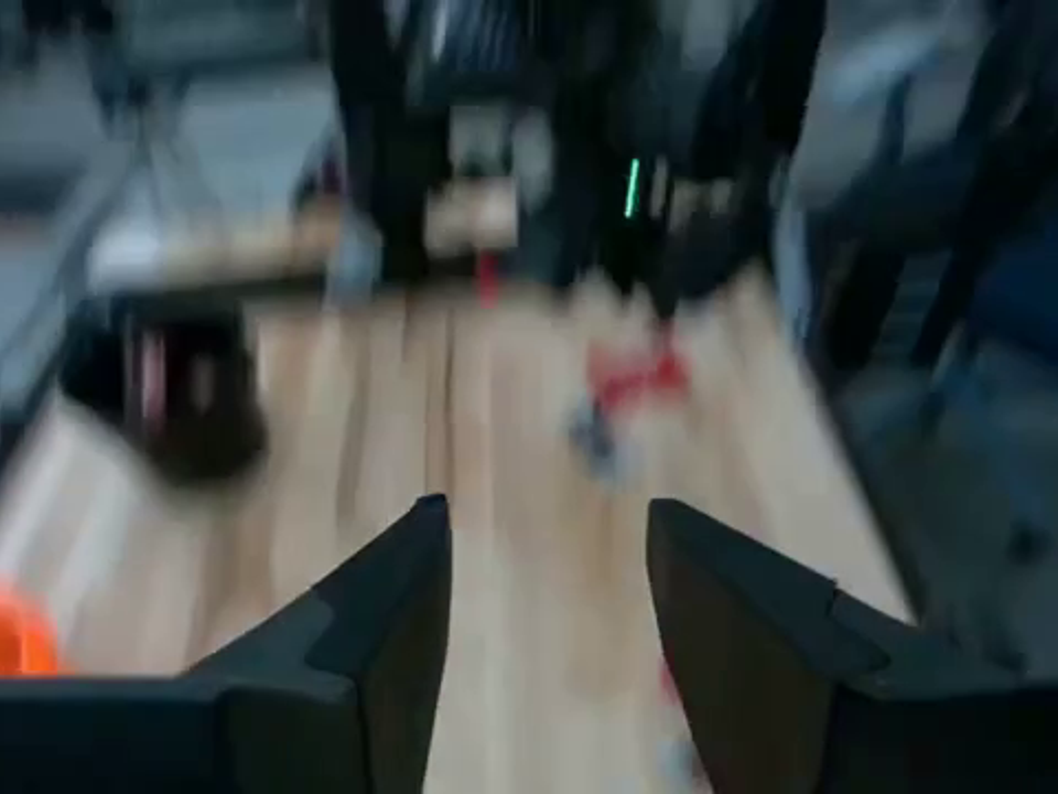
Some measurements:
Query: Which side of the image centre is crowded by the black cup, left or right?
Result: left
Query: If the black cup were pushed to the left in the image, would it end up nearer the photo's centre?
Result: no
